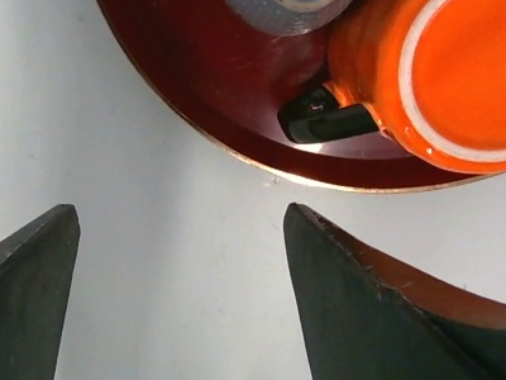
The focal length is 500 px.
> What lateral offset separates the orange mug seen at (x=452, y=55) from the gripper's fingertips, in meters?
right 0.095 m
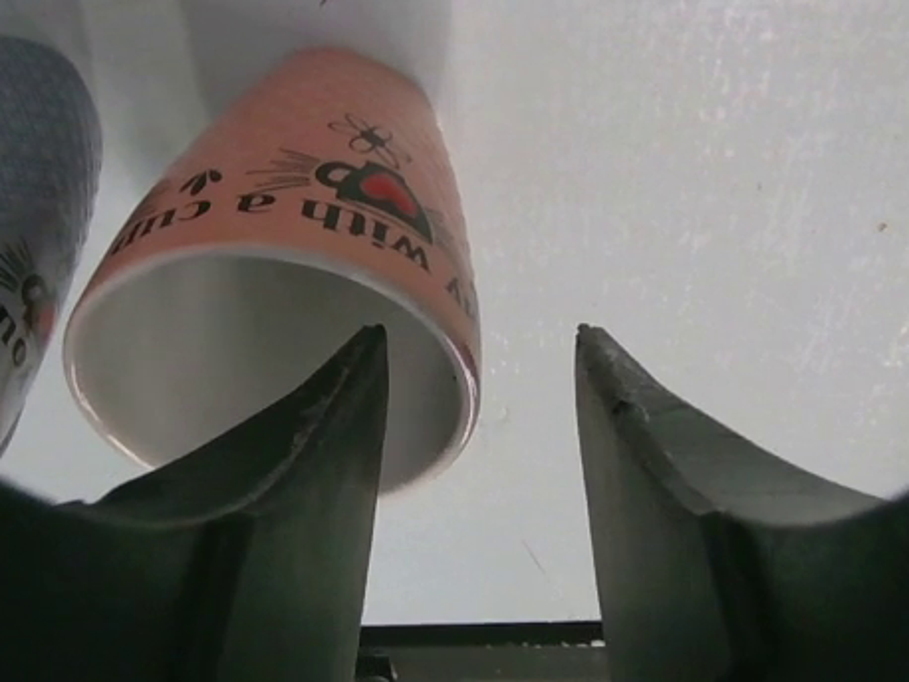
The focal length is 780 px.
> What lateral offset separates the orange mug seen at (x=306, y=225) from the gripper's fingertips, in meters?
left 0.025 m
